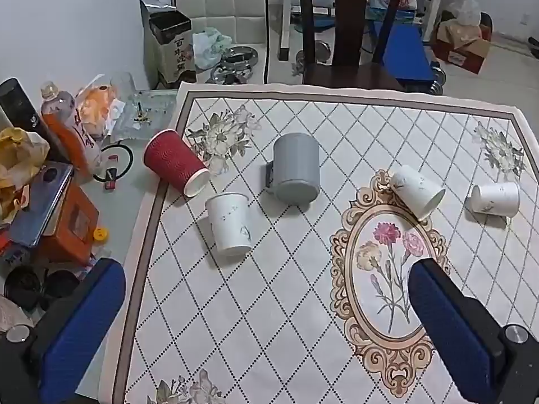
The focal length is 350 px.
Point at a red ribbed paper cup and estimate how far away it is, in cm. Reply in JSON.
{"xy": [170, 157], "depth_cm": 60.0}
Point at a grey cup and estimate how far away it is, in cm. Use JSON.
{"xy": [291, 177], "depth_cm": 56.1}
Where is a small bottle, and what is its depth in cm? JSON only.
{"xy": [60, 114], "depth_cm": 53.1}
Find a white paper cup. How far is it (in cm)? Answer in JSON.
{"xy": [501, 198], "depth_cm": 53.8}
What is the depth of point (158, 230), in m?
0.586
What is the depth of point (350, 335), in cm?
46.6
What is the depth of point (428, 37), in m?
2.133
